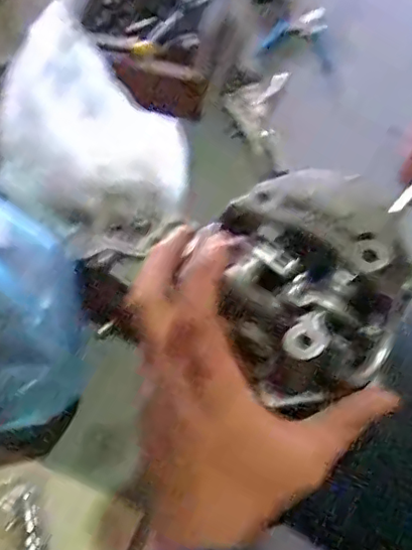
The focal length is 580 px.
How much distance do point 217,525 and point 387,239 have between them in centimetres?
17.2

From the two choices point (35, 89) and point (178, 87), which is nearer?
point (35, 89)

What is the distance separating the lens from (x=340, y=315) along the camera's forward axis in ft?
0.972

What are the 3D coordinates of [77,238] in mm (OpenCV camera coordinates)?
(-177, -49, 820)

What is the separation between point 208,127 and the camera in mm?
919

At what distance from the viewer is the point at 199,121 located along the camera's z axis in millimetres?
913

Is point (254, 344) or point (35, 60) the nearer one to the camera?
point (254, 344)

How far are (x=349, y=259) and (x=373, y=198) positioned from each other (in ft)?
0.116

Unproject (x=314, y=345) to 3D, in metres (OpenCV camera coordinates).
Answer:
(0.053, 0.034, 0.275)

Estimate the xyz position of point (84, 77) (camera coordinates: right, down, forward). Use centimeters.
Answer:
(-16.0, -25.9, 80.8)

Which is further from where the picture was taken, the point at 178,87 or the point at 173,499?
the point at 178,87

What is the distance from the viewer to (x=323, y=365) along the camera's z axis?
0.301m

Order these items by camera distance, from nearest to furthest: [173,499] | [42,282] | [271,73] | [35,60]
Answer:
[173,499]
[42,282]
[35,60]
[271,73]

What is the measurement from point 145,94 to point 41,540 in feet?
2.038

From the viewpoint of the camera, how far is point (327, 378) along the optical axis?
0.984 ft

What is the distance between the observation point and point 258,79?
1003 mm

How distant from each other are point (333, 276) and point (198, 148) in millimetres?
653

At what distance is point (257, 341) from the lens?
30.0 cm

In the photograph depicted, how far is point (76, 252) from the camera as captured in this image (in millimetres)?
822

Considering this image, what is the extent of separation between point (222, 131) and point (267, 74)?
16.5cm

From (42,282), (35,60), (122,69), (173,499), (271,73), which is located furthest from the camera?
(271,73)

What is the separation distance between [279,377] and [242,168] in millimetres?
673

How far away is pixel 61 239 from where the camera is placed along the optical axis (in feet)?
2.677
